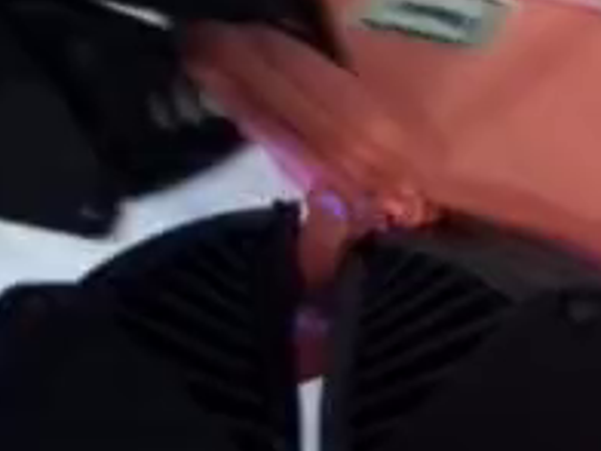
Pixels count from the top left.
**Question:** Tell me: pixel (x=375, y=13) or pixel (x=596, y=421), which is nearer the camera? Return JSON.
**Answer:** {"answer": "pixel (x=596, y=421)"}

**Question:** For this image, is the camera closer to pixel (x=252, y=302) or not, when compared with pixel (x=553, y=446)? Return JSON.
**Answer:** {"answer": false}

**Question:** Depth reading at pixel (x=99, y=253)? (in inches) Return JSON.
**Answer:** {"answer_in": 15.0}

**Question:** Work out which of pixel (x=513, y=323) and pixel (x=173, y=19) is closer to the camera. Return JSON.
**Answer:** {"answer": "pixel (x=513, y=323)"}

